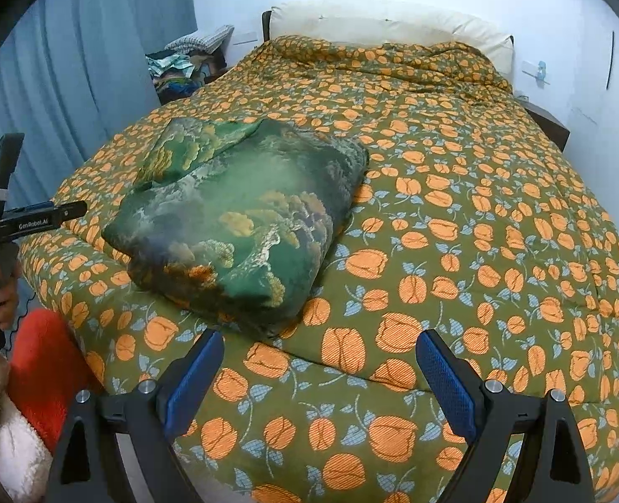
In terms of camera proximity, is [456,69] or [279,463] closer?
[279,463]

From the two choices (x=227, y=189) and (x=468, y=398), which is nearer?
(x=468, y=398)

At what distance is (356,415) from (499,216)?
0.403m

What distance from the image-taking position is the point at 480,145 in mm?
534

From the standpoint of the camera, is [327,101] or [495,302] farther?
[327,101]

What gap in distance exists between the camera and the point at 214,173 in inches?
11.03

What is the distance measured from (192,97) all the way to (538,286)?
5.004 feet

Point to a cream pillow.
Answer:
(389, 24)

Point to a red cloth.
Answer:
[43, 362]

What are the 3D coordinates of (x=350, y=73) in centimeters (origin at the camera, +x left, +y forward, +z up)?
(-19.0, 102.7, 87.5)

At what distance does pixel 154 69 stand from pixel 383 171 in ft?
6.741

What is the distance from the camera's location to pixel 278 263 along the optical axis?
24.9 centimetres

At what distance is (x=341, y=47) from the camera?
1025mm

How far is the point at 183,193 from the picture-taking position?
0.261 m

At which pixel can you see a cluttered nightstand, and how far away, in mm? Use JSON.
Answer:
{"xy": [185, 69], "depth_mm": 1532}

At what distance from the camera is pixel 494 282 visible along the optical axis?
28.8cm

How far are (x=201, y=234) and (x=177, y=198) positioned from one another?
6.2 cm

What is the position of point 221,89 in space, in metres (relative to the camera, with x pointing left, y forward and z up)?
(0.478, 1.120, 0.869)

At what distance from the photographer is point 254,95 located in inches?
35.06

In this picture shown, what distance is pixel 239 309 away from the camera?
0.811 ft
